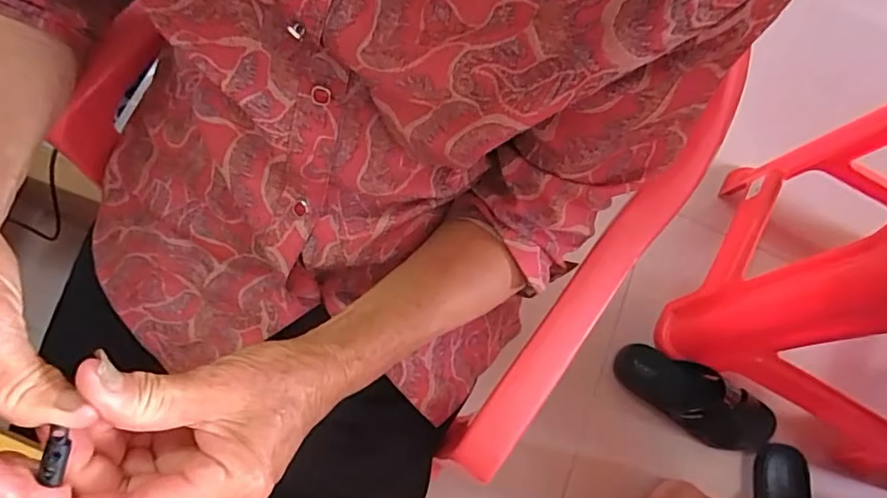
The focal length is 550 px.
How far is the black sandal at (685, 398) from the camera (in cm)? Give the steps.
Edges: (620, 348), (765, 444)
Actual size ≈ 26.9 cm
Size in pixels = sqrt((765 - 620)^2 + (444 - 348)^2) = 174 px
Depth = focal length * actual size / size in pixels = 550 * 26.9 / 174 = 85.0 cm
